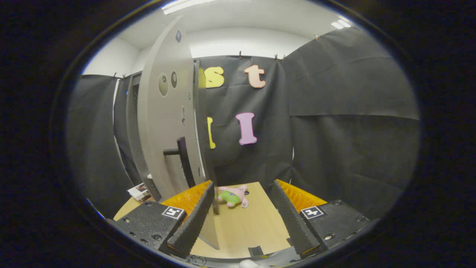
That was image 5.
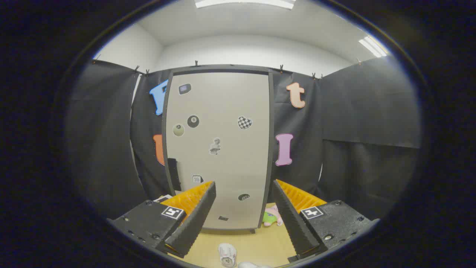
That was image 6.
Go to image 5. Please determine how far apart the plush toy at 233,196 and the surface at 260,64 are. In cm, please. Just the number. 139.8
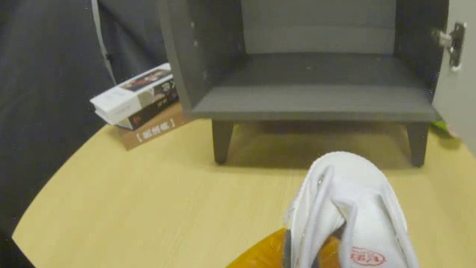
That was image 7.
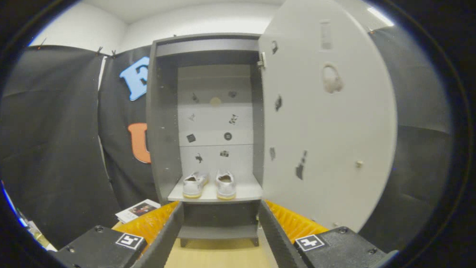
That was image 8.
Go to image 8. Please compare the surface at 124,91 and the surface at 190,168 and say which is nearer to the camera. surface at 190,168
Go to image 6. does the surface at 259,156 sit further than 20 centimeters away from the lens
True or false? true
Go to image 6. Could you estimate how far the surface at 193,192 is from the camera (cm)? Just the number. 11.2
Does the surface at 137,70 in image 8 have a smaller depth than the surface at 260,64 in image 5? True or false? true
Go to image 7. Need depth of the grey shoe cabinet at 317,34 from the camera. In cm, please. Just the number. 45.8
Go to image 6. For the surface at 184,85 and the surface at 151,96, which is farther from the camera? surface at 151,96
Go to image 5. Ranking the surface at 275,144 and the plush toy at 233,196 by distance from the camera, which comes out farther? surface at 275,144
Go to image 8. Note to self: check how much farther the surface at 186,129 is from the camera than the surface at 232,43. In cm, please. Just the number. 21.1
